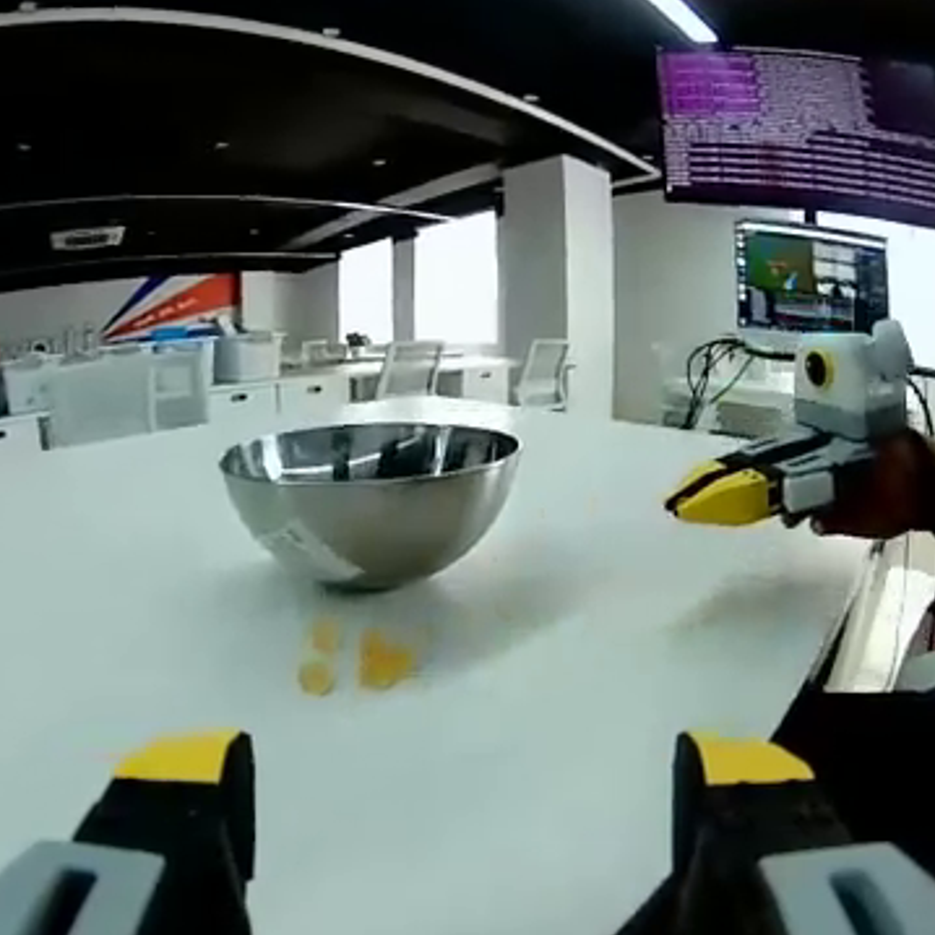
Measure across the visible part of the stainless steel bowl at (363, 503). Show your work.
True span ≈ 15.7 cm
Edges: (235, 506), (501, 506)
Span in the image = 501 − 235 = 266 px
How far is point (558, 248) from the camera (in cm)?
436.1
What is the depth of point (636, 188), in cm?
469.8
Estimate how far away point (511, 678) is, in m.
0.26
